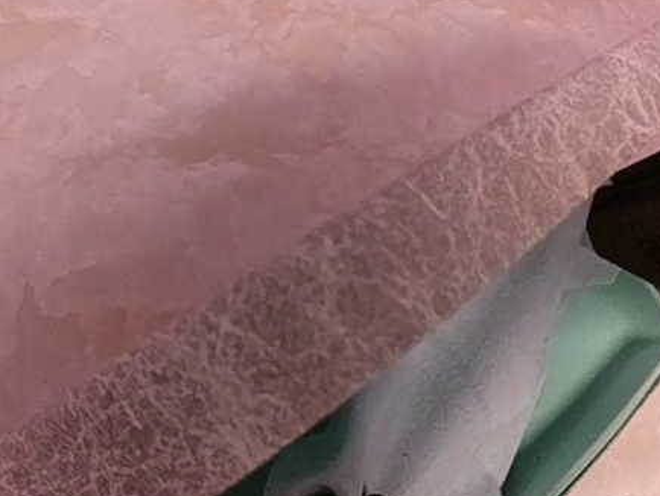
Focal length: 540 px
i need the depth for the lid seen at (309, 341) 5.4 centimeters.
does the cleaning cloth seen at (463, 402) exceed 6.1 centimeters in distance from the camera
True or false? True.
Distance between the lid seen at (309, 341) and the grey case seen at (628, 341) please 13.7 centimeters.
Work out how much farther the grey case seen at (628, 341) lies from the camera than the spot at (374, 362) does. 9.5 centimeters.
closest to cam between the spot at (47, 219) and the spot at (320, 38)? The spot at (47, 219).
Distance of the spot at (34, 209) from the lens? 13.7 centimeters.
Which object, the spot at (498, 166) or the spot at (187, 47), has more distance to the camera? The spot at (187, 47).
